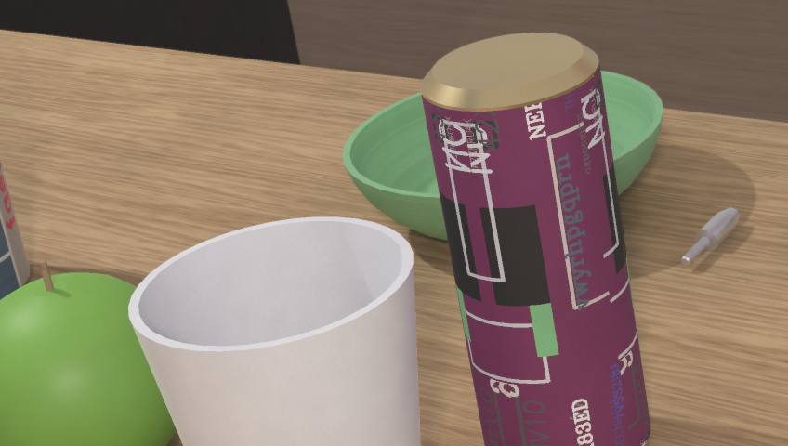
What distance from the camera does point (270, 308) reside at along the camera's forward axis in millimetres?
612

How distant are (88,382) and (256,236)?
0.244 ft

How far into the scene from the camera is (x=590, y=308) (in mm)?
589

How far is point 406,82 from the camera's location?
0.97 m

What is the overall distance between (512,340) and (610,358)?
0.103ft

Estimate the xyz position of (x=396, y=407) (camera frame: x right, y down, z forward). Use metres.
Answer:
(0.001, 0.052, 0.564)

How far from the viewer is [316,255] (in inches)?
23.88

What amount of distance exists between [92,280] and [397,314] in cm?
14.3

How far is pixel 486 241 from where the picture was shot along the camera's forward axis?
581 mm

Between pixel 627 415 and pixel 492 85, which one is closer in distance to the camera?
pixel 492 85

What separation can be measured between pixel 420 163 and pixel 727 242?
0.483 ft

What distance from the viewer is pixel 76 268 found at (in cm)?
83.7

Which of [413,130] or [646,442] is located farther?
[413,130]

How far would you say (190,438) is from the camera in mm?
565

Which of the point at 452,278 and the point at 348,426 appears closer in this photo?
the point at 348,426

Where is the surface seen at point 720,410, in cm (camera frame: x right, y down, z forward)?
(10.6, 6.1, 64.2)

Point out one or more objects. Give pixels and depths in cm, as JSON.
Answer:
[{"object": "can", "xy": [537, 242], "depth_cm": 57.7}]

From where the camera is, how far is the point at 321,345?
53.6 centimetres
